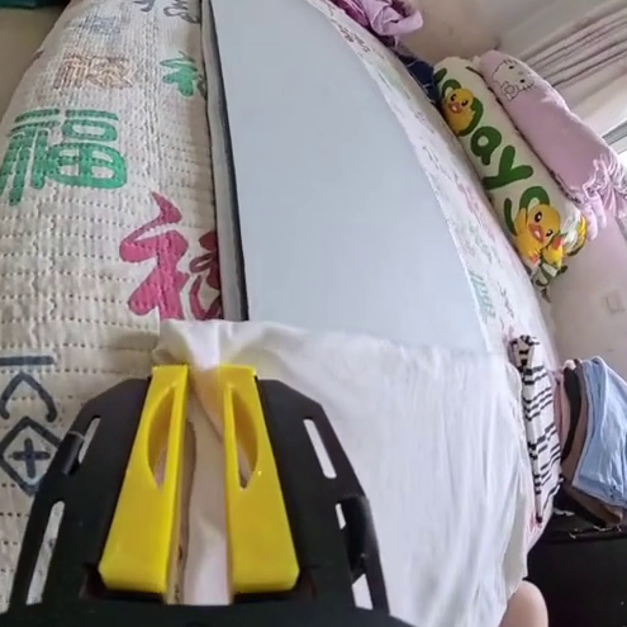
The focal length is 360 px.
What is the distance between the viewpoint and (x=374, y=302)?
0.323 m

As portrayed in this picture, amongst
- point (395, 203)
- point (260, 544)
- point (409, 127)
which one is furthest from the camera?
point (409, 127)

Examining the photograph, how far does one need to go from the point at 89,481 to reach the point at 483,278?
0.771m

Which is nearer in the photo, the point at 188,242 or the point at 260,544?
the point at 260,544

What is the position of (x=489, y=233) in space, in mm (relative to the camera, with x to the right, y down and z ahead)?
(506, -229, 972)

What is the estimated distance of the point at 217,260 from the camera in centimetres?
23.5

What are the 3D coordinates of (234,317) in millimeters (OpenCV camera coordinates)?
(-48, 2, 215)

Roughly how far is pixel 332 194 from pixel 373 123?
1.035 feet

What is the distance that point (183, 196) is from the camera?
242 mm

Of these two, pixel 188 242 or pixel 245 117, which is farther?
pixel 245 117

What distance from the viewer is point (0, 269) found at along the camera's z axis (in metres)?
0.138

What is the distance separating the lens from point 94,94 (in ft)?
0.750

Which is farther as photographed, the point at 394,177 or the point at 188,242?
the point at 394,177

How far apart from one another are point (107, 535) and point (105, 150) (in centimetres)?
24.9

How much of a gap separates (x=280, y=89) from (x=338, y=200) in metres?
0.174

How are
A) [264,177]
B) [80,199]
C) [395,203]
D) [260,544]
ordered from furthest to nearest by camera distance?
[395,203]
[264,177]
[80,199]
[260,544]

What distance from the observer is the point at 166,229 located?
0.715 feet

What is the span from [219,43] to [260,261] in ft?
1.080

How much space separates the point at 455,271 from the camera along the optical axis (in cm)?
54.3

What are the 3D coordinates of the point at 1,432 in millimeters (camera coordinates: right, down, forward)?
(-136, 51, 109)

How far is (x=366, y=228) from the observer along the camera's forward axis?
37.0cm

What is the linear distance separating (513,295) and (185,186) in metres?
0.903

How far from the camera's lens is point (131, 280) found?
0.182 meters
